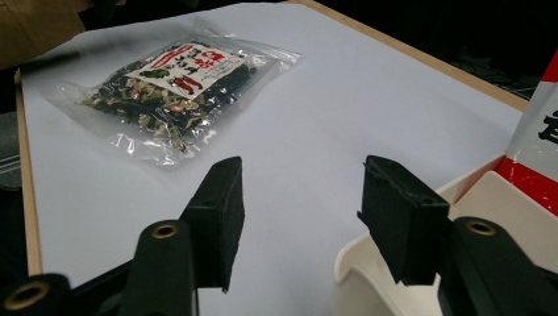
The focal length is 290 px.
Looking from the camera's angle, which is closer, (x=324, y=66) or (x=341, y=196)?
(x=341, y=196)

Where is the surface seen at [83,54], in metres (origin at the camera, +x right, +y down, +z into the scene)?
(-0.290, -0.154, 0.421)

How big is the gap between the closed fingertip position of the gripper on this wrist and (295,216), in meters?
0.134

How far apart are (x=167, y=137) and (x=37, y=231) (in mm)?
128

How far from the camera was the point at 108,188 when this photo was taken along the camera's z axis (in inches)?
10.00

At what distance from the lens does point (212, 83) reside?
34.1cm

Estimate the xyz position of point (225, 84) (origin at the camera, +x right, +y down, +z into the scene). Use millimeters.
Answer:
(-64, -88, 345)

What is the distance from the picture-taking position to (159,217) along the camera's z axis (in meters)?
0.235

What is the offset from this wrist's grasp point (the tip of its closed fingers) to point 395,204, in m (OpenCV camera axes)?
(0.023, 0.006, -0.035)

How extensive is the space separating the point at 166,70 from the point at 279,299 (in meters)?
0.291

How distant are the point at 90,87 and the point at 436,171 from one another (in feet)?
1.367

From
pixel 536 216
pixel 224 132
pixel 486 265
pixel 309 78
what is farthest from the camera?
pixel 309 78

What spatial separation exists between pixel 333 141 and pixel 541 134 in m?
0.164

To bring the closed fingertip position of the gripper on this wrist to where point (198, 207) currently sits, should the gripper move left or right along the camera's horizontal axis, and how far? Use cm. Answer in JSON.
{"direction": "left", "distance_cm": 2.9}

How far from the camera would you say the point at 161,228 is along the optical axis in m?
0.068

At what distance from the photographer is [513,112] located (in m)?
0.352

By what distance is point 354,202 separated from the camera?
25.2 centimetres

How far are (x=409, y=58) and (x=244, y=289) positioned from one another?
0.418 meters

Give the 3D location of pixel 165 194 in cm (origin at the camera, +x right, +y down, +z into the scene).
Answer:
(-10.0, 3.2, 25.1)

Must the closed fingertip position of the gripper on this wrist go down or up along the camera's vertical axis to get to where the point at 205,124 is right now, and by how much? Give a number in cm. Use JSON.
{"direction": "up", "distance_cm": 4.2}

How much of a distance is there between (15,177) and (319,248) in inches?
53.60

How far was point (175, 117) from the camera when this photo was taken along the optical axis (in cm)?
29.7

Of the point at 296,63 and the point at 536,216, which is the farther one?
the point at 296,63

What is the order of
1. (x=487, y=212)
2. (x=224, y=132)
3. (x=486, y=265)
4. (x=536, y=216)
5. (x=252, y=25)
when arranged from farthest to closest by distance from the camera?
(x=252, y=25) > (x=224, y=132) > (x=487, y=212) > (x=536, y=216) > (x=486, y=265)

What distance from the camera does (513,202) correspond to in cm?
18.5

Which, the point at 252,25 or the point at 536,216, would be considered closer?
the point at 536,216

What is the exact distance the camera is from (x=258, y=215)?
0.786 feet
